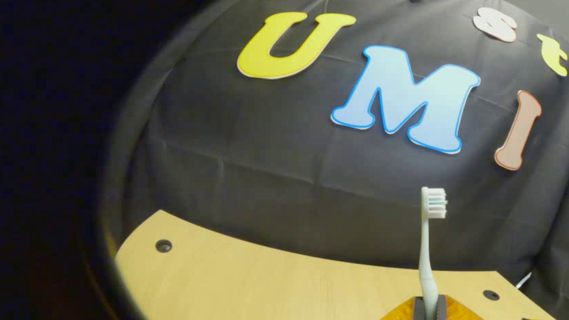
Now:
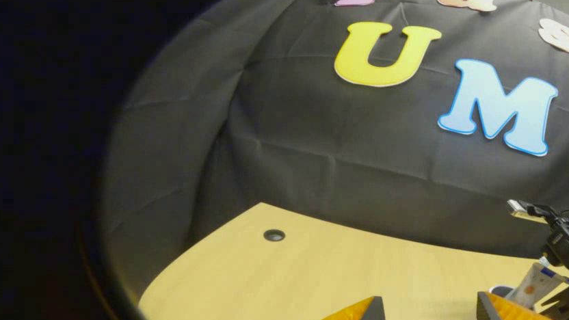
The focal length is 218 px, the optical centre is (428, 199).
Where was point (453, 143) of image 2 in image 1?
[348, 140]
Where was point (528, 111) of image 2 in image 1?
[440, 102]
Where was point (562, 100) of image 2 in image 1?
[485, 90]
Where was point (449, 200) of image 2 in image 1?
[341, 207]
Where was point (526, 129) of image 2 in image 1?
[436, 122]
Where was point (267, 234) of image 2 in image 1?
[158, 245]
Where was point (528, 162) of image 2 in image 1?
[438, 161]
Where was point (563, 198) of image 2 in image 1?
[483, 202]
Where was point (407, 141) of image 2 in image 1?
[293, 138]
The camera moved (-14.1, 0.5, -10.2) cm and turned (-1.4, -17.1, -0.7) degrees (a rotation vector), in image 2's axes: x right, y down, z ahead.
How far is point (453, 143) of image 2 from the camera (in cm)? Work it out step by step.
Same point in image 1: (348, 140)
Lens distortion: too large to triangulate
Depth by eye ≈ 69.7 cm
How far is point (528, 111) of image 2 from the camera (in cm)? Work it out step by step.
Same point in image 1: (440, 102)
Lens distortion: too large to triangulate
Depth by eye ≈ 67.1 cm
